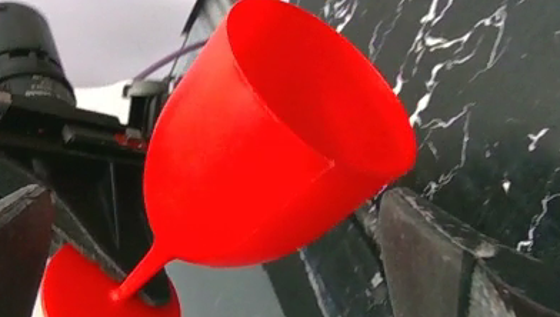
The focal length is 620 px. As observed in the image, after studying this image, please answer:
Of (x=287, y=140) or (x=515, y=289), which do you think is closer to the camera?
(x=515, y=289)

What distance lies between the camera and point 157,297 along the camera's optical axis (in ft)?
1.00

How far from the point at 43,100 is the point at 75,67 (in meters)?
0.59

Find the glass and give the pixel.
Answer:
(269, 146)

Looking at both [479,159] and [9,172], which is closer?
[9,172]

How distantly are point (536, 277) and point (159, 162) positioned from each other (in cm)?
15.4

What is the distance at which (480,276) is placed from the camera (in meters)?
0.09

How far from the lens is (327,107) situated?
22.3cm

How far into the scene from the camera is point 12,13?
366mm

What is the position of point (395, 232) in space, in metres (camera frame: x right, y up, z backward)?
(0.024, -0.015, -0.134)

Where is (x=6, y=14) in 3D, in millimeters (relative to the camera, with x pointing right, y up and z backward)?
(-166, 87, -362)

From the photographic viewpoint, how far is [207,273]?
72.3 cm

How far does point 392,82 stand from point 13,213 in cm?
40.7

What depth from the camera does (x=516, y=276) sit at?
3.53 inches

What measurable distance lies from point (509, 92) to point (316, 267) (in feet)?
0.76

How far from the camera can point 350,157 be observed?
20.9 cm

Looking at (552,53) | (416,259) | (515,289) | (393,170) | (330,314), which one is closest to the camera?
(515,289)

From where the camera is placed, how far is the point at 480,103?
0.42 m
